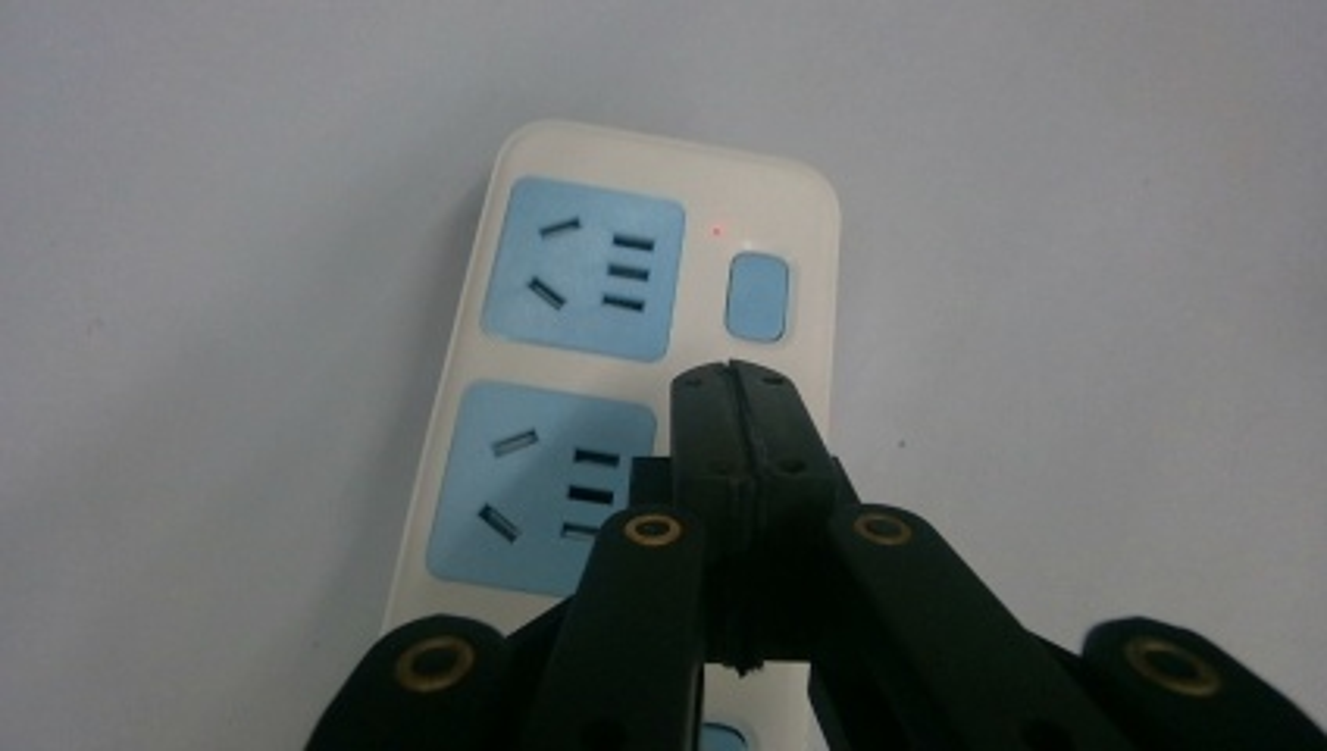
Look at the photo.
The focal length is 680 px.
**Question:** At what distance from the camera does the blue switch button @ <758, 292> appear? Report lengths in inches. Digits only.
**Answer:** 5.1

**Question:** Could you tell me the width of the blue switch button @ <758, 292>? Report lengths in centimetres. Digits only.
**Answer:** 1.2

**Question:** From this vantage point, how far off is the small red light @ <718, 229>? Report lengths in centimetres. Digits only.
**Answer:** 13.3

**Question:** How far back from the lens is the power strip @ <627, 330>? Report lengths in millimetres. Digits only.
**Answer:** 125

